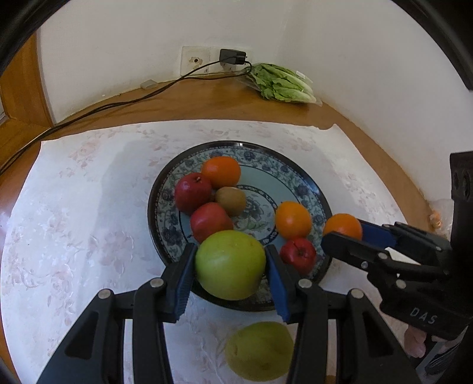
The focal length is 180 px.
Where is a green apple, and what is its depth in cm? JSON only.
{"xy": [230, 259], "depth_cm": 9.4}
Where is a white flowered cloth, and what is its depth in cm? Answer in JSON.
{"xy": [77, 235], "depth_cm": 12.3}
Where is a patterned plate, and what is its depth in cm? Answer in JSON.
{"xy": [271, 179], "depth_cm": 20.1}
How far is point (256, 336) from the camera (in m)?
0.08
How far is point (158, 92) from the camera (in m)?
0.30
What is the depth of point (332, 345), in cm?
10.8
